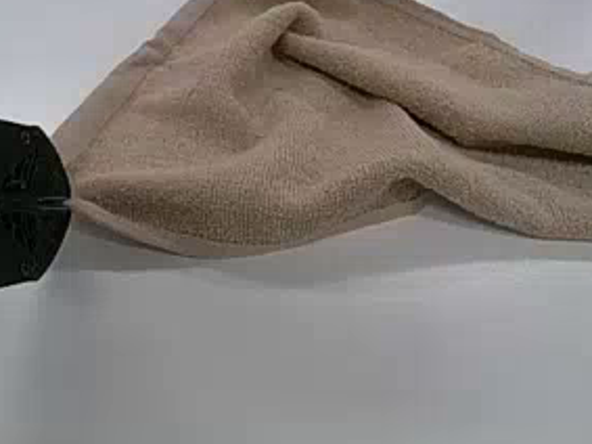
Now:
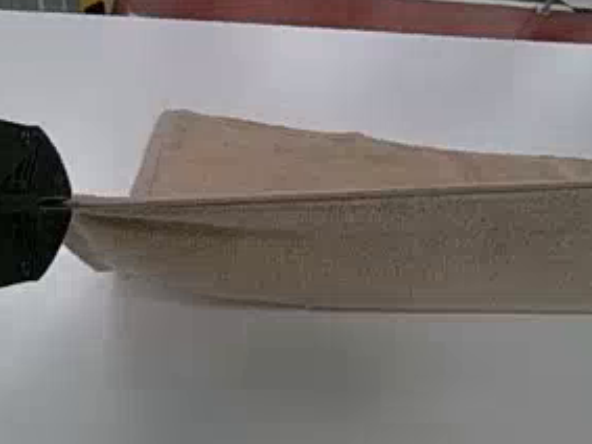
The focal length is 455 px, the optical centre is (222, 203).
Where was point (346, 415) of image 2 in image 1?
[322, 390]
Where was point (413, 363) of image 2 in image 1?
[429, 322]
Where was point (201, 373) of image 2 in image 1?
[121, 320]
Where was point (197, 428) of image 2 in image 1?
[103, 394]
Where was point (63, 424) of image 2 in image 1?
out of view
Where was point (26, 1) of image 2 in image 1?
out of view
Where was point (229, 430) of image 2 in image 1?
[147, 400]
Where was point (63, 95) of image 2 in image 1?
out of view
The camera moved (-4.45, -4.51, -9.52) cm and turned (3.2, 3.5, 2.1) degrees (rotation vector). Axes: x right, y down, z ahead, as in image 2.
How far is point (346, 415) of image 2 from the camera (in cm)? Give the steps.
In image 1: (322, 390)
Lens distortion: small
Corrected for the turn = (322, 390) rotated by (-3.2, -3.5, -2.1) degrees = (303, 415)
Shift in x = 303 − 346 = -43 px
Pixels from centre = 303 − 222 = 81 px
Depth = (focal length × move right − pixels from centre × move ahead) / shift = (455 × (-4.45) − 81 × (-9.52)) / (-43) = (-2024.75 − (-771.12)) / (-43) = -1253.63 / (-43) = 29.2 cm
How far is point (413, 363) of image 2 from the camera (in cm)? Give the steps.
In image 1: (429, 322)
Lens distortion: small
Corrected for the turn = (429, 322) rotated by (-3.2, -3.5, -2.1) degrees = (404, 339)
Shift in y = 339 − 363 = -24 px
Pixels from centre = 339 − 203 = 136 px
Depth = (focal length × move down − pixels from centre × move ahead) / shift = (455 × (-4.51) − 136 × (-9.52)) / (-24) = (-2052.05 − (-1294.72)) / (-24) = -757.33 / (-24) = 31.6 cm
